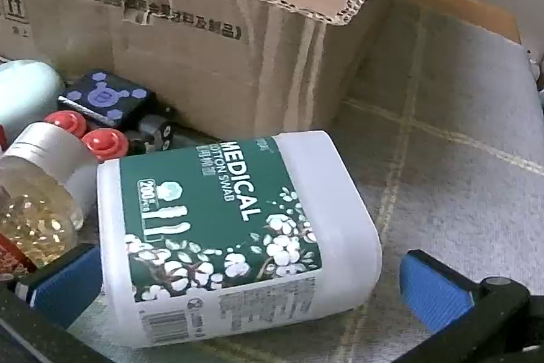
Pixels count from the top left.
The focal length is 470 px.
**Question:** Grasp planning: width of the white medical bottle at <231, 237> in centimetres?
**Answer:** 8.1

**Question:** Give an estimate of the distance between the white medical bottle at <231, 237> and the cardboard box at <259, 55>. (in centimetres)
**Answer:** 7.1

